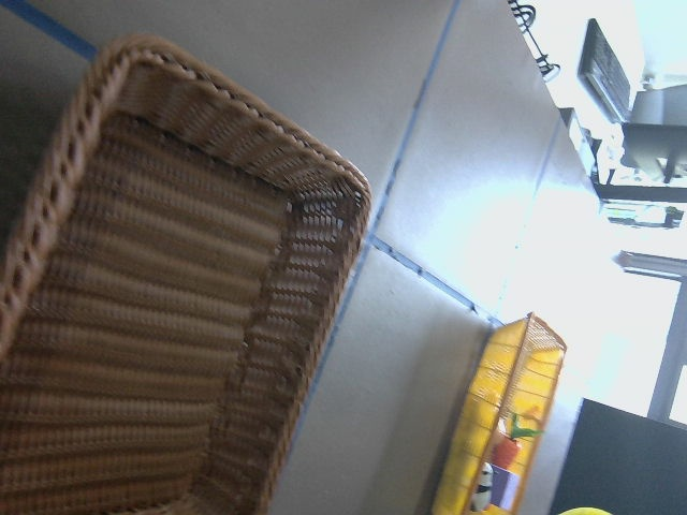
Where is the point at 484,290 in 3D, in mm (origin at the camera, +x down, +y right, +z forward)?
(48, 226, 803)

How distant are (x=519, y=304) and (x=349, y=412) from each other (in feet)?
1.57

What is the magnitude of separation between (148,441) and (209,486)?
71mm

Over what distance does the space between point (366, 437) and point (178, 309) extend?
0.34m

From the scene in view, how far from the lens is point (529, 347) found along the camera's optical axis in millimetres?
982

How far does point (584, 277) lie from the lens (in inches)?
48.29

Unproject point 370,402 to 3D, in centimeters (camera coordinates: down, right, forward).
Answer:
(17.3, 3.3, 60.6)

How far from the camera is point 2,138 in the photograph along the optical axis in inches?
10.75

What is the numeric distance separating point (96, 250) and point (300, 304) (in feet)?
0.54

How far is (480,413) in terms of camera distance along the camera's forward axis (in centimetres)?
78.8

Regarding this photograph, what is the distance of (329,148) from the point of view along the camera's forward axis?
1.243 feet

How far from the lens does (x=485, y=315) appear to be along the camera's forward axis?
82.1 cm

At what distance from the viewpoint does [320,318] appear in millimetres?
412

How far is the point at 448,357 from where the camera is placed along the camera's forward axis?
0.75 meters

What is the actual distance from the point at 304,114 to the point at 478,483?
65.3 cm

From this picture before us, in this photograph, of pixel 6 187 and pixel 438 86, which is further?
pixel 438 86

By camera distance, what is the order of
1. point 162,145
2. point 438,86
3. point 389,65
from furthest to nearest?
point 438,86
point 389,65
point 162,145

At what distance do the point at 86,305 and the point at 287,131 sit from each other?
0.573 feet

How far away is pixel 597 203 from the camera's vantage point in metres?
1.20

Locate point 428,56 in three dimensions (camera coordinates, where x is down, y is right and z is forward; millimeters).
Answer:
(-236, 98, 576)

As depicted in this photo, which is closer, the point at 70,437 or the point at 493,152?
the point at 70,437

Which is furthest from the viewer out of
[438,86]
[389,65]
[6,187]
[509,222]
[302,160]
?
[509,222]
